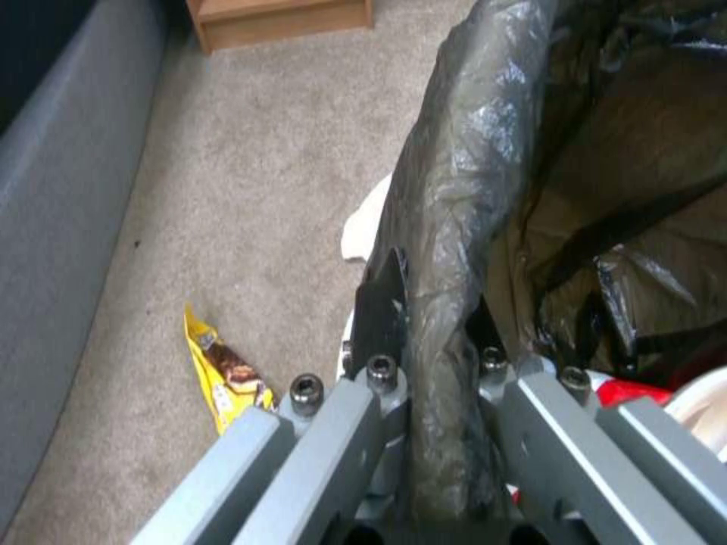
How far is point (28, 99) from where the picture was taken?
Around 46.2 cm

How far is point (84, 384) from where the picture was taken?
Around 50.3 cm

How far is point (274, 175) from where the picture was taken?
Around 63.5 cm

